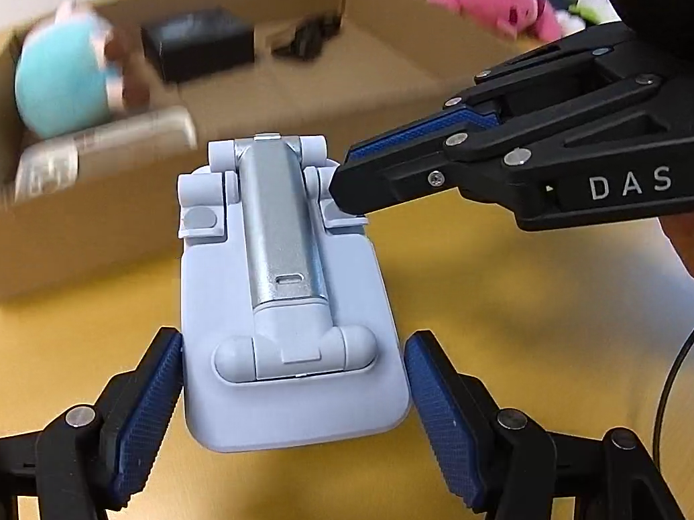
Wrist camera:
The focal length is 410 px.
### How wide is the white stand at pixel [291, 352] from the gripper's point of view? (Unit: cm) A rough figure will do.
about 6 centimetres

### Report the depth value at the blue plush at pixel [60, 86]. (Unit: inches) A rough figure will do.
about 11 inches

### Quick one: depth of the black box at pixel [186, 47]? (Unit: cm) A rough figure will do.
about 37 centimetres

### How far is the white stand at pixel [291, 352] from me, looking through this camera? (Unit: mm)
about 97 millimetres

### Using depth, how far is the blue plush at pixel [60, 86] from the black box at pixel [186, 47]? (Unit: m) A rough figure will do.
about 0.14 metres

